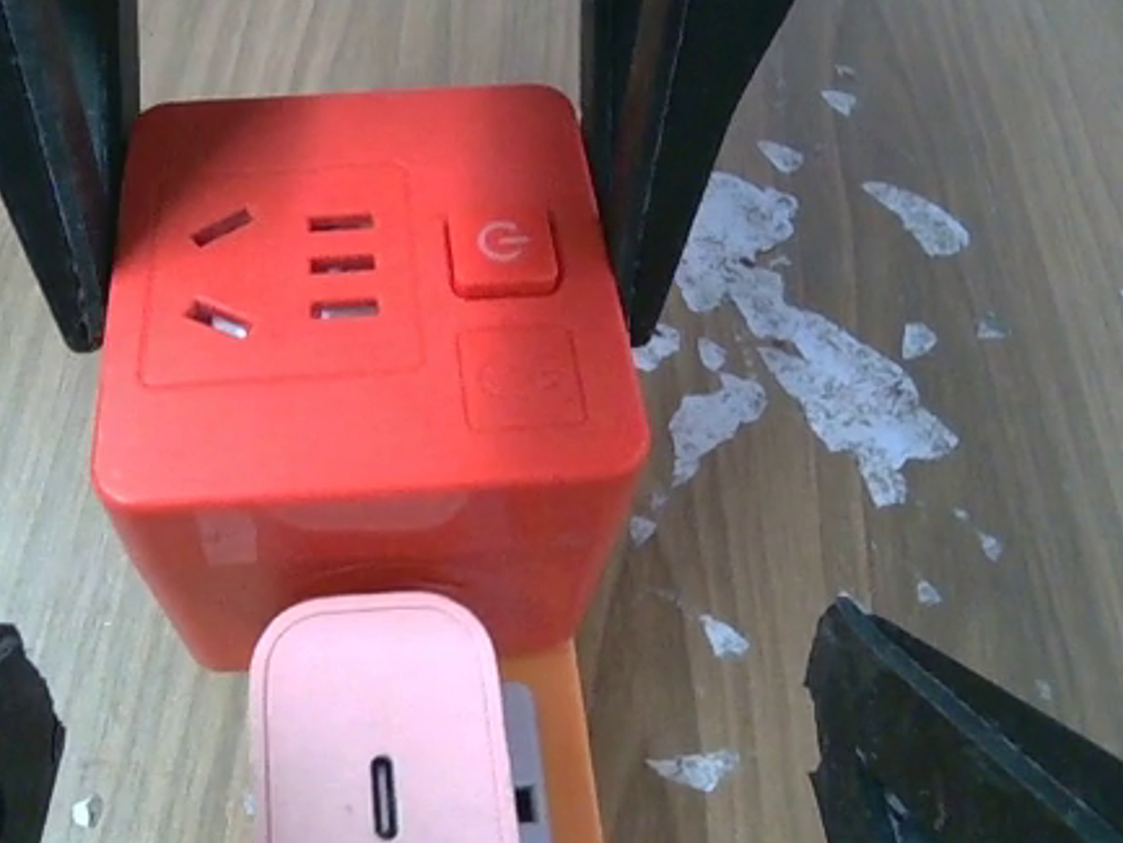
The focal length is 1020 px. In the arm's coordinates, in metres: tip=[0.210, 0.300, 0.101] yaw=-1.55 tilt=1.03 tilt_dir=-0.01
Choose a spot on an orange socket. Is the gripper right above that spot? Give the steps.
Orange socket: at (366, 377)
Spot straight below the gripper: (424, 714)
Offset right in the image ≈ -0.007 m
Offset up in the image ≈ 0.031 m
Image right, in the arm's axes = (cos(yaw), sin(yaw)) = (cos(-1.55), sin(-1.55)) = (0.021, -1.000)
Image up, in the arm's axes = (-sin(yaw), cos(yaw)) = (1.000, 0.021)
Move = offset right · image right + offset up · image up = -0.007 · (0.021, -1.000) + 0.031 · (1.000, 0.021) = (0.031, 0.008) m
Target = tip + move = (0.210, 0.300) + (0.031, 0.008) = (0.241, 0.308) m
Distance to move = √(0.031² + 0.008²) = 0.032 m
Lined up (within 0.02 m)? 0.032 ≥ 0.02, so no
